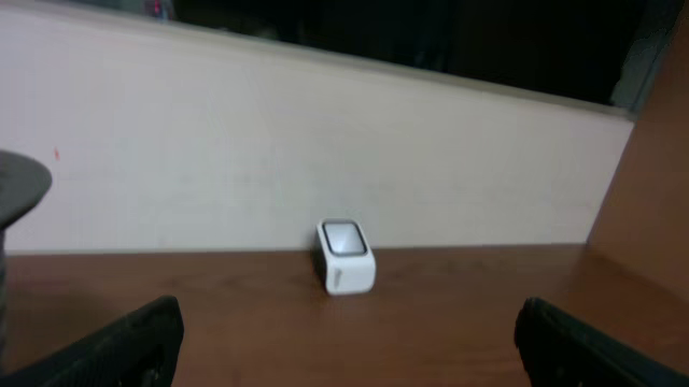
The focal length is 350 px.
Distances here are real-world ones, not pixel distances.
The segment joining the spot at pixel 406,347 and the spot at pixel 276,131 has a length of 40.5 cm.
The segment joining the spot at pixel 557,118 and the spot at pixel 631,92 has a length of 29.4 cm.
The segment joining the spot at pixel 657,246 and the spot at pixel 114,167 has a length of 115.7 cm.
